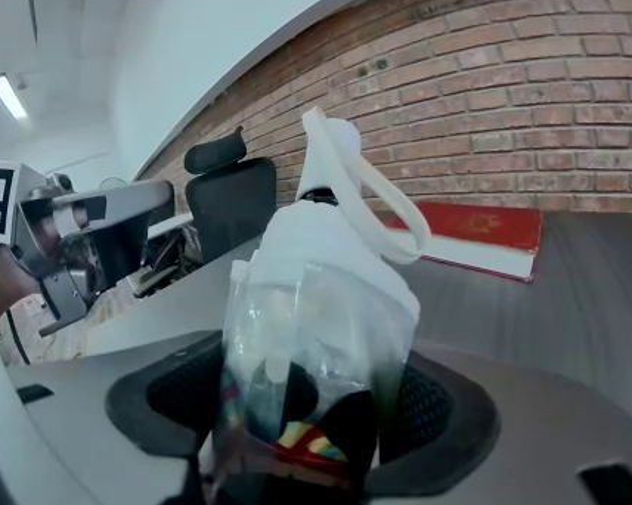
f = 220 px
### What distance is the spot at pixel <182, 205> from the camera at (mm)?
2157 mm

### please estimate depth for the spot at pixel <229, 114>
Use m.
1.085 m

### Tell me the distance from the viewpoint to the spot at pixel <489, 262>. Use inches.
12.2 in

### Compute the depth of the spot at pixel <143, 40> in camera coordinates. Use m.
1.016 m

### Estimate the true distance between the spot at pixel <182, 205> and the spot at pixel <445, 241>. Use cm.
251.1 cm

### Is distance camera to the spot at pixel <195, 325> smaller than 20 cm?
no

